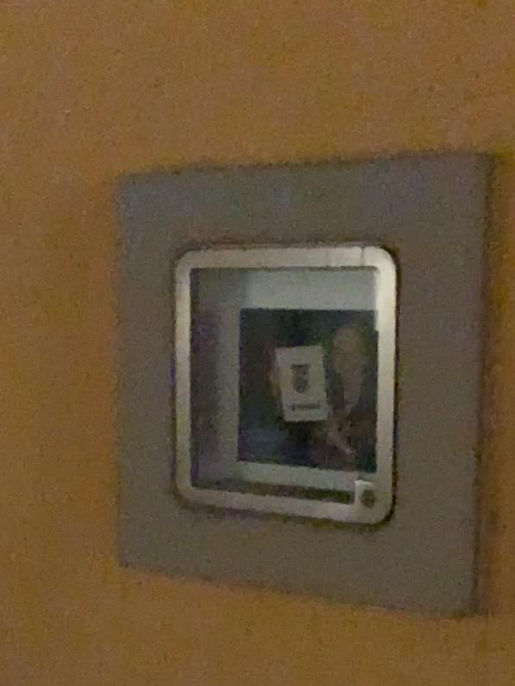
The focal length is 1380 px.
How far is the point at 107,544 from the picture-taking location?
2.54 meters

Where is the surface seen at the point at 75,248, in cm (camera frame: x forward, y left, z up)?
(256, 33, 17)

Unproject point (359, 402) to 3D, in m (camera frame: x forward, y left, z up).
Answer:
(2.27, -0.17, -0.10)

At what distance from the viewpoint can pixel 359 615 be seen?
222 centimetres

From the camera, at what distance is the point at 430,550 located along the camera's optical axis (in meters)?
2.11

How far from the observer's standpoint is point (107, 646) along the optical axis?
8.39ft

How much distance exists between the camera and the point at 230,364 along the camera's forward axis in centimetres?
241

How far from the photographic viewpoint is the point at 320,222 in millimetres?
2195

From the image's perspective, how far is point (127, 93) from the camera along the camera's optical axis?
97.9 inches

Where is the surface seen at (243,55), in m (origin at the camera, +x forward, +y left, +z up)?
(2.35, 0.02, 0.47)

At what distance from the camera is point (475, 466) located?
6.86ft

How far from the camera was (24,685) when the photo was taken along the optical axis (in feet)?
8.80
